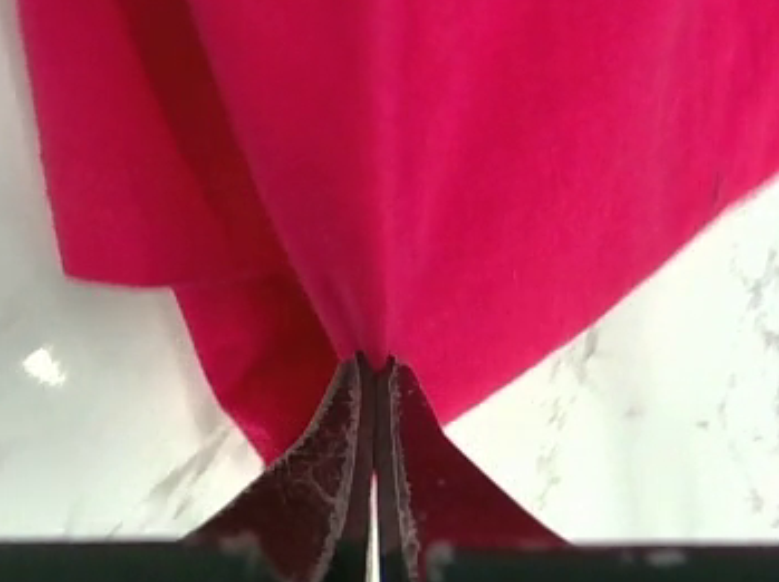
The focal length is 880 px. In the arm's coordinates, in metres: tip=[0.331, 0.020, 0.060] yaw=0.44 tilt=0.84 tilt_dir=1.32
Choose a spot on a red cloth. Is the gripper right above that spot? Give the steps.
Red cloth: at (418, 25)
Going straight down, the gripper lands at: (269, 328)
Offset right in the image ≈ 0.037 m
Offset up in the image ≈ 0.060 m
Image right, in the arm's axes = (cos(yaw), sin(yaw)) = (cos(0.44), sin(0.44)) = (0.905, 0.426)
Image up, in the arm's axes = (-sin(yaw), cos(yaw)) = (-0.426, 0.905)
Move = offset right × image right + offset up × image up = 0.037 × (0.905, 0.426) + 0.060 × (-0.426, 0.905) = (0.008, 0.070) m
Goal = tip + move = (0.331, 0.020) + (0.008, 0.070) = (0.339, 0.090) m
Length of the move = √(0.008² + 0.070²) = 0.070 m
Lined up (within 0.02 m)? 0.070 ≥ 0.02, so no
